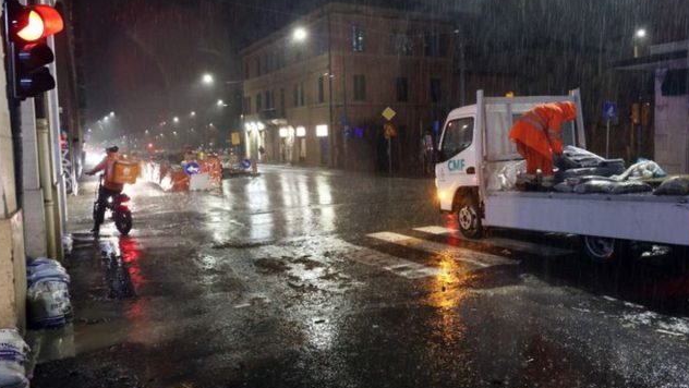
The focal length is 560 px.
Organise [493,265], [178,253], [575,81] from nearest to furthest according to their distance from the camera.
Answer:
[493,265] → [178,253] → [575,81]

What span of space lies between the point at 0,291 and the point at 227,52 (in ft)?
233

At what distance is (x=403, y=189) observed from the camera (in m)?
21.8

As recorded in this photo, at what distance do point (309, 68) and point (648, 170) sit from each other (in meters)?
38.3

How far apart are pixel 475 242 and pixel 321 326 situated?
4878mm

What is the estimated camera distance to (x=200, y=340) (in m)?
5.71

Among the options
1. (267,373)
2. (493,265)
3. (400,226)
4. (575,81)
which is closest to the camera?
(267,373)

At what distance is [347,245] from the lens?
10.3 meters

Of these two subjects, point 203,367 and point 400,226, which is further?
point 400,226

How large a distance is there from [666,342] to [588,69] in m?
47.3

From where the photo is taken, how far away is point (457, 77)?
45110 mm

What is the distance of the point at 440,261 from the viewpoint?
28.5 feet

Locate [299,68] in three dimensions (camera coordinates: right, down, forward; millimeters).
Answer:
(-3701, -10374, 46566)

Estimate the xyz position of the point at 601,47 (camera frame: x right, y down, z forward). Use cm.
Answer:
(2289, -1308, 4911)

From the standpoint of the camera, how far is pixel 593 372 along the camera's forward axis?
14.7ft

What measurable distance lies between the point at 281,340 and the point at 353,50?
37890mm

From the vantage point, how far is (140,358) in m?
5.33

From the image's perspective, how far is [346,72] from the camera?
41268mm

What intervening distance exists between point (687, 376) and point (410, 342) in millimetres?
2291

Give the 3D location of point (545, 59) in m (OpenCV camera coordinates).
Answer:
(17.09, -11.44, 47.04)

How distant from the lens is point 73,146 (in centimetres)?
3288

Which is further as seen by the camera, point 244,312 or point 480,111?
point 480,111

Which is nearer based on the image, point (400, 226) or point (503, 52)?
point (400, 226)
